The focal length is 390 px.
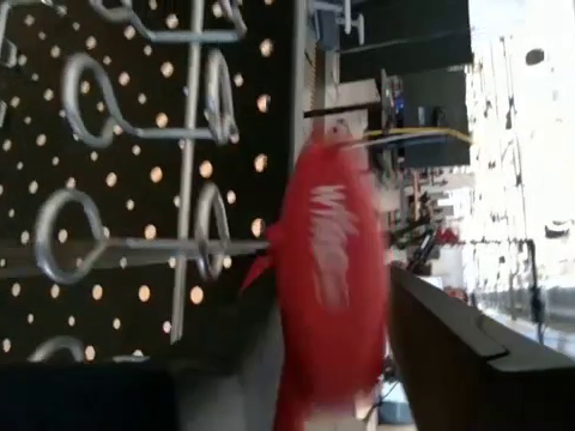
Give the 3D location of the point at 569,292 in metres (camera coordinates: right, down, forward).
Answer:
(2.419, 0.663, 3.213)

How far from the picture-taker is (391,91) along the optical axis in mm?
2615

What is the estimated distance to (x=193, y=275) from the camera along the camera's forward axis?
15.7 cm

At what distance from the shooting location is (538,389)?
4.5 cm

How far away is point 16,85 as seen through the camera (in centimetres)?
21.2

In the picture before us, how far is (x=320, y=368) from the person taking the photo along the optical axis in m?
0.09

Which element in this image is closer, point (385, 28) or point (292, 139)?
point (292, 139)

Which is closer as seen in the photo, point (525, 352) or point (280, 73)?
point (525, 352)

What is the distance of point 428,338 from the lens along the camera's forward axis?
75 mm

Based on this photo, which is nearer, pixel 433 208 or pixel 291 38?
pixel 291 38

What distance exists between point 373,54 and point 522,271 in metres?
2.62

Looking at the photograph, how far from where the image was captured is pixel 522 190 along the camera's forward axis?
11.135 ft

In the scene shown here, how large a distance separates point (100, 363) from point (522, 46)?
14.212 feet

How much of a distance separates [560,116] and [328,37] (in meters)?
2.16

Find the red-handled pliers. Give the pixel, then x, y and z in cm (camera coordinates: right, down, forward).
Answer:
[325,281], at (0.8, 1.4, 8.2)

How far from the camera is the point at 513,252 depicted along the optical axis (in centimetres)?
338.1

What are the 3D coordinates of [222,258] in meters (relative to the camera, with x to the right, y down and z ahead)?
(-0.026, 0.017, 0.154)

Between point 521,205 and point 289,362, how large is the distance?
3915 millimetres
